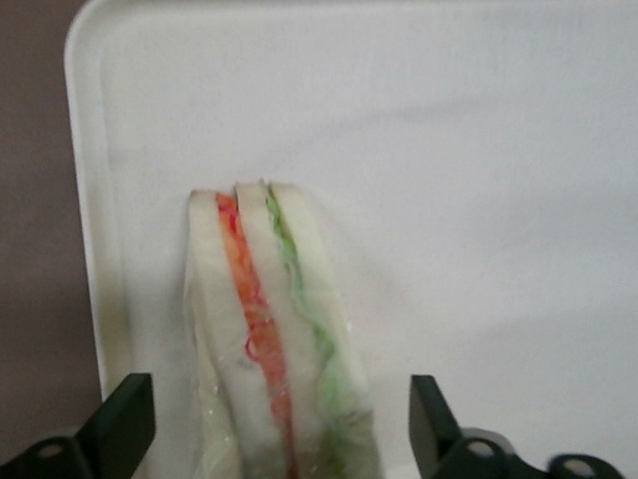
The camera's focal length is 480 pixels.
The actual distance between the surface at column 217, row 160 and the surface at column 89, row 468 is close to 13.5 centimeters.
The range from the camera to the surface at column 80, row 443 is 11.4 centimeters.
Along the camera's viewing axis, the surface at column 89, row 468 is 11.1 centimeters out.
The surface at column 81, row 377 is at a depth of 21.5 centimeters.
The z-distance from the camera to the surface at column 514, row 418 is 23.7 centimeters.
